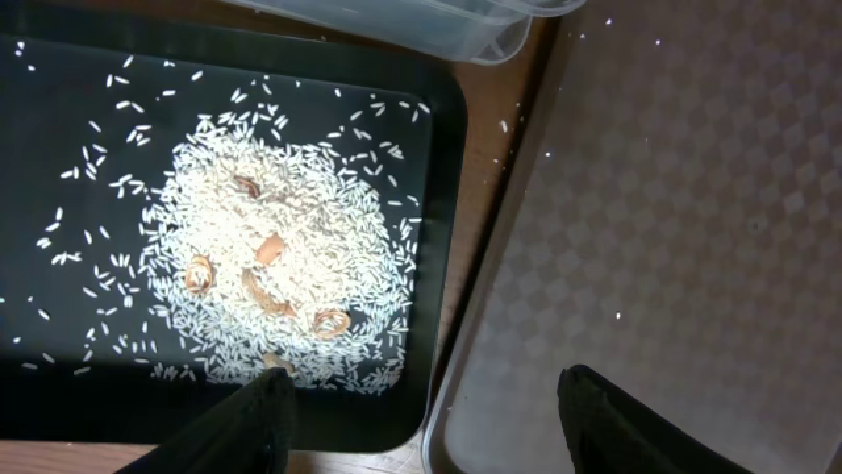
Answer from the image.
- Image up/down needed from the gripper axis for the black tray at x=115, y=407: down
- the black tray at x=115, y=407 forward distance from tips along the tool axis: 0.09 m
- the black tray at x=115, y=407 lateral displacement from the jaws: left: 0.16 m
